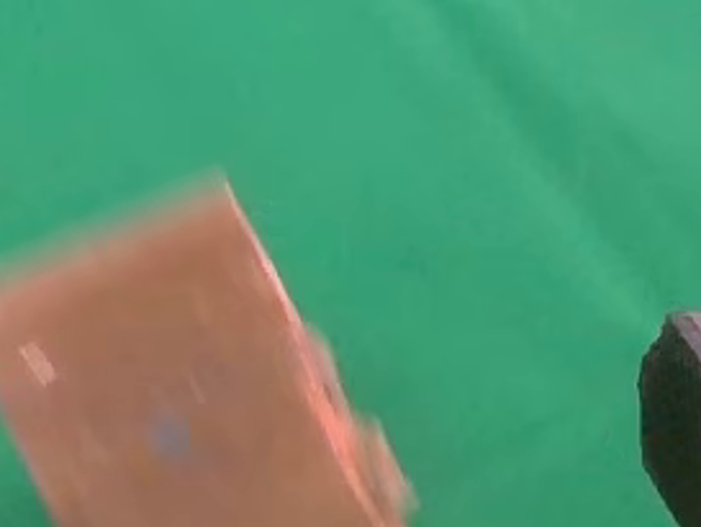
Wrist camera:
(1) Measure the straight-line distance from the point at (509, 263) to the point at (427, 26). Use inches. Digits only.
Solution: 4.1
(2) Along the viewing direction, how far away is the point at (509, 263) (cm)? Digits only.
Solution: 45.2
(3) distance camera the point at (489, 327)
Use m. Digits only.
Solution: 0.445
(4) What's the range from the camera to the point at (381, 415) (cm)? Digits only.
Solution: 43.0
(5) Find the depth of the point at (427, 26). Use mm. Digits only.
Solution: 469
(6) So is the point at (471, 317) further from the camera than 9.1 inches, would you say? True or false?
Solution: True
